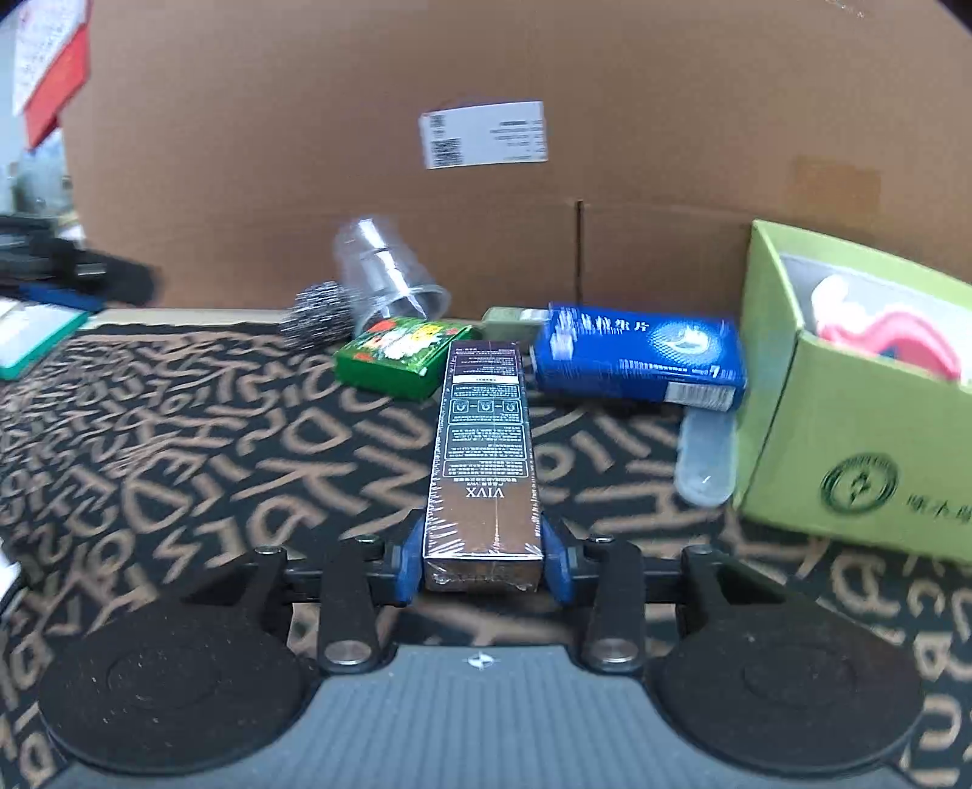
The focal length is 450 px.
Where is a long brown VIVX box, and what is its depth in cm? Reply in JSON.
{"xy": [485, 450], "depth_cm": 15.1}
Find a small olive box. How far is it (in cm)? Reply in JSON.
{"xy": [508, 322], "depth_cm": 28.3}
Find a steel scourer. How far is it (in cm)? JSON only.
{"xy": [319, 316], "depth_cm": 28.8}
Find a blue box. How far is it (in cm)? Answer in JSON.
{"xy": [641, 358], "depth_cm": 21.6}
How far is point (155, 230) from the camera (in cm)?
36.7
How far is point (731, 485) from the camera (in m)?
0.176
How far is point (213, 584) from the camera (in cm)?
7.3
